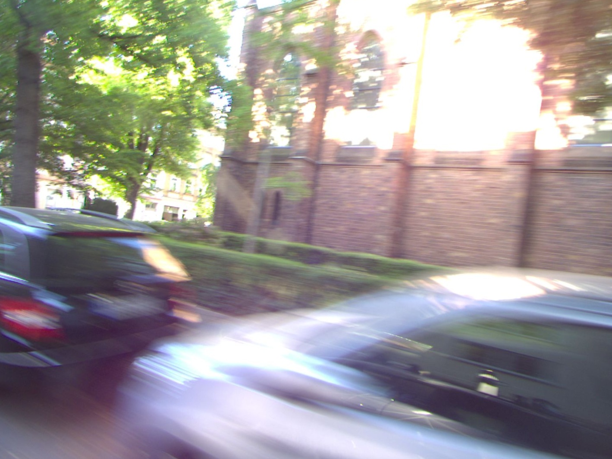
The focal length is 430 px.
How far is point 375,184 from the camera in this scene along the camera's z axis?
1940cm

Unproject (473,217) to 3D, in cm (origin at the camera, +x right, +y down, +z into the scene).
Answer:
(677, -46, 1687)

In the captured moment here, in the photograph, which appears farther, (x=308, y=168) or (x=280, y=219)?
(x=280, y=219)

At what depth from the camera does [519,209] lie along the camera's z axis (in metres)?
14.8

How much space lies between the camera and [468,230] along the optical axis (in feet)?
55.5

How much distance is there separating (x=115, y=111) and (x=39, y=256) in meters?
17.9

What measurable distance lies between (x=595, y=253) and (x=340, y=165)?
11055 mm

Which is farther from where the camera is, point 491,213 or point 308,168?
point 308,168

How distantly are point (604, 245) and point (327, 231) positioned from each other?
37.0ft

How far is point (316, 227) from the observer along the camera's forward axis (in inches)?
827

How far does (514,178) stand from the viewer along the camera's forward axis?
15.0 metres

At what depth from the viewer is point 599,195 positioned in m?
14.5

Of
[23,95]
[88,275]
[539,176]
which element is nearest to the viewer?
[88,275]

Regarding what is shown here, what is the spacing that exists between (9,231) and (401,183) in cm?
1604

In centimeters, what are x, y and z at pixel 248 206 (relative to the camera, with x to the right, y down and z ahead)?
(-315, -121, 2366)

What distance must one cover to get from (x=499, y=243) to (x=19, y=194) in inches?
649

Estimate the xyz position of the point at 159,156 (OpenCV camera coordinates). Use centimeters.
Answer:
(-1268, -610, 3803)

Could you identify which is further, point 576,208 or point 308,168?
point 308,168

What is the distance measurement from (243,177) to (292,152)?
346cm

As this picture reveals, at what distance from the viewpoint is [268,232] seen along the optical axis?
22.7 meters

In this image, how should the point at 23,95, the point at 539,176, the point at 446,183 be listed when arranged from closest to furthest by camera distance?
the point at 23,95
the point at 539,176
the point at 446,183

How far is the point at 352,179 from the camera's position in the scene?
2017 centimetres

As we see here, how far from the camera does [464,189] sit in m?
17.1
